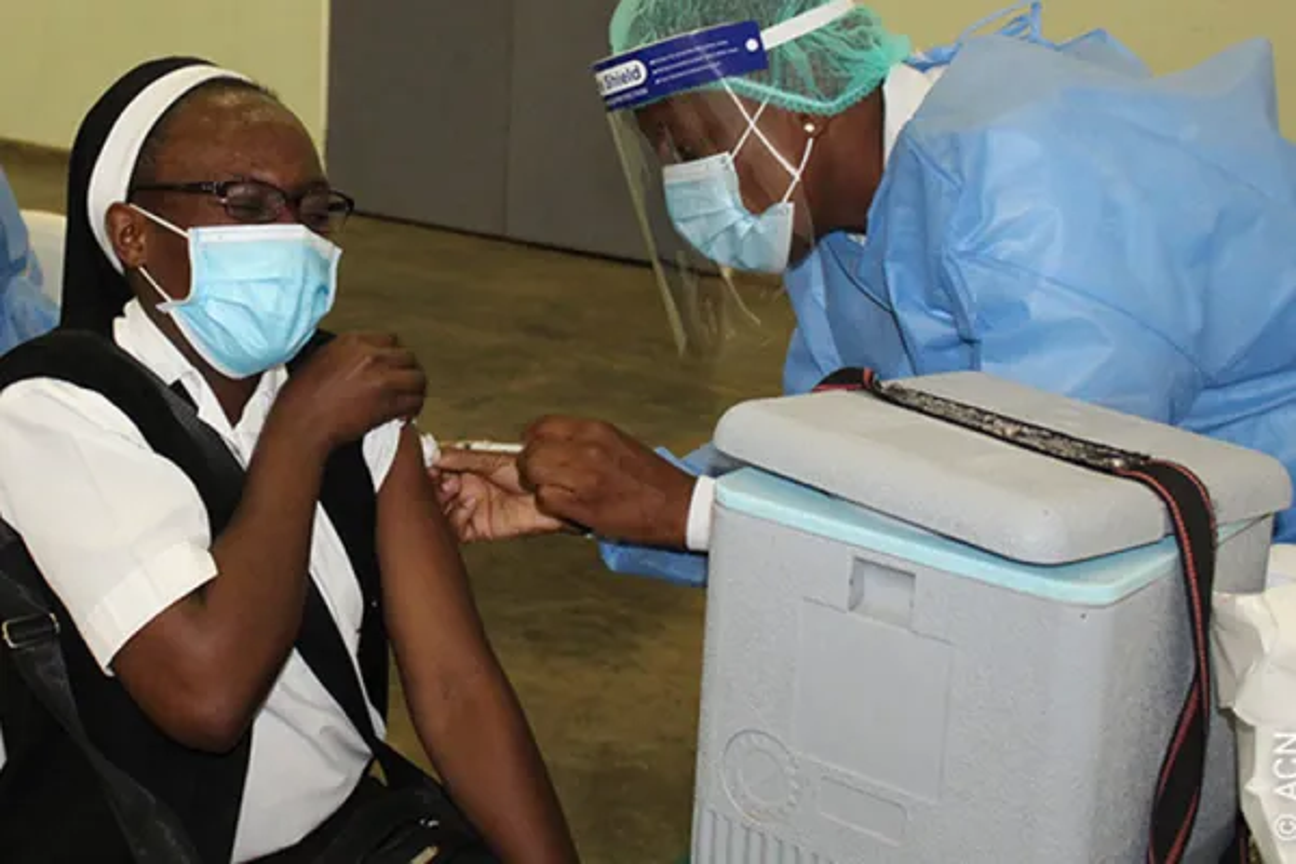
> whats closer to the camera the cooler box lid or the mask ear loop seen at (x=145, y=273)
Comparing how far the cooler box lid and the mask ear loop seen at (x=145, y=273) are from the camera, the nearer is the cooler box lid.
